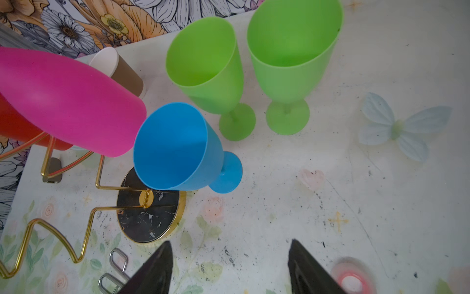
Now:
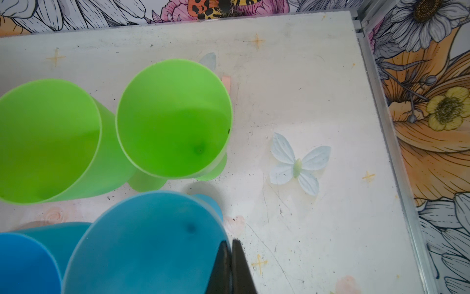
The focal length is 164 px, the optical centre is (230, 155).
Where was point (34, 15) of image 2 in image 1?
[173, 18]
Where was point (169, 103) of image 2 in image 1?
[275, 39]
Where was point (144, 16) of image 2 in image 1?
[243, 6]
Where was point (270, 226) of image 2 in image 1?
[354, 186]
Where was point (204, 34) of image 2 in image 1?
hidden
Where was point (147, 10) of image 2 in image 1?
[247, 0]
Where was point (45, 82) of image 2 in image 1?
[203, 21]
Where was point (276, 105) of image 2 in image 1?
[373, 65]
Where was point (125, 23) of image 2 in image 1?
[228, 15]
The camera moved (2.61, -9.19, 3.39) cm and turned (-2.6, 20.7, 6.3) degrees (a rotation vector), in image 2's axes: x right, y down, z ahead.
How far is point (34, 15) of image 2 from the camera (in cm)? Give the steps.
Match in image 1: (173, 18)
Lens distortion: small, but non-square pixels can throw off triangulation
Depth ≈ 30.3 cm
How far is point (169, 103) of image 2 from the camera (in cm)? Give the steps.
Match in image 1: (275, 39)
Lens distortion: small, but non-square pixels can throw off triangulation
Depth ≈ 15.8 cm
